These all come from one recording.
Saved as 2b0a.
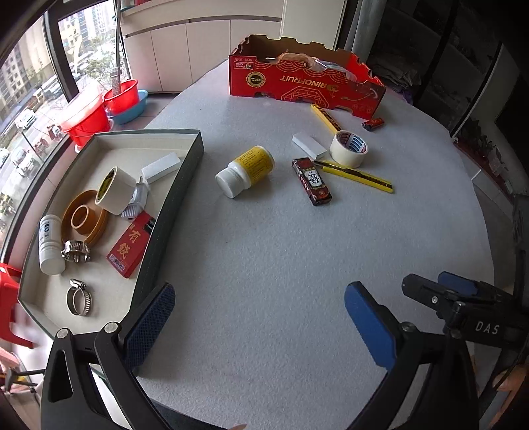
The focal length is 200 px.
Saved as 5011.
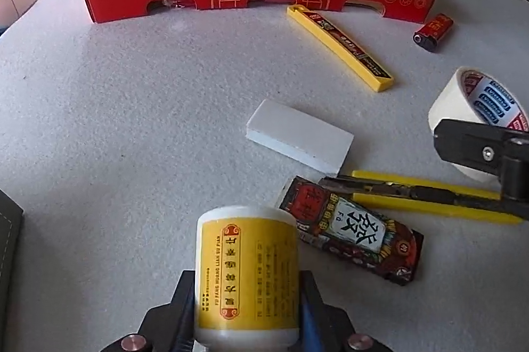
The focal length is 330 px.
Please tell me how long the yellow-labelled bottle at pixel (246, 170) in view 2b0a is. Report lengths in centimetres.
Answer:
6.6
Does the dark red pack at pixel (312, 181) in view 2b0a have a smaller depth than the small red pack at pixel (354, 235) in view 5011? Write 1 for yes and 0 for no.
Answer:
0
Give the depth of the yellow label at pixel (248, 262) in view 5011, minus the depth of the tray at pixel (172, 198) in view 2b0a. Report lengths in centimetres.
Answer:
-9.6
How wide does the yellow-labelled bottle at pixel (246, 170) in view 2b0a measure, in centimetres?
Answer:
3.6
